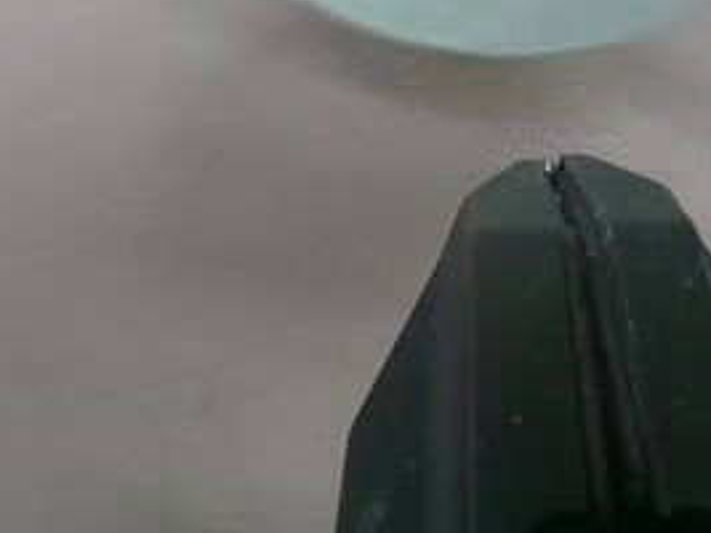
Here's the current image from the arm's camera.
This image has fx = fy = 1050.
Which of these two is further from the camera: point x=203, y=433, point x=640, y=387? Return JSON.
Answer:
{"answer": "point x=203, y=433"}
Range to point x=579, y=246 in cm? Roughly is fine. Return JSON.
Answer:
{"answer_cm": 7}
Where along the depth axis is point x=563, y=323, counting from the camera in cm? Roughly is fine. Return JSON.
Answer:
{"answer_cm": 7}
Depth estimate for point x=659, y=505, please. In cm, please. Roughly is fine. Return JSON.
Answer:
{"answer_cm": 6}
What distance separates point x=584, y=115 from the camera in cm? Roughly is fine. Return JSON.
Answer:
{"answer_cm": 18}
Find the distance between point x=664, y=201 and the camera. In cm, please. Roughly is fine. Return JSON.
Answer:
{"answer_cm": 8}
